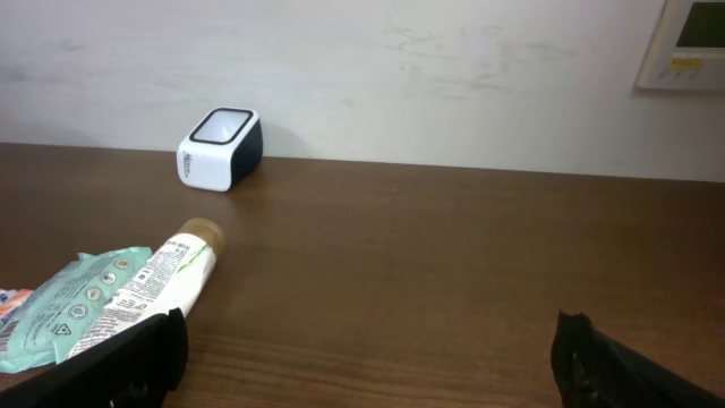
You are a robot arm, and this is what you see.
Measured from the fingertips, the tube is 26 centimeters away.
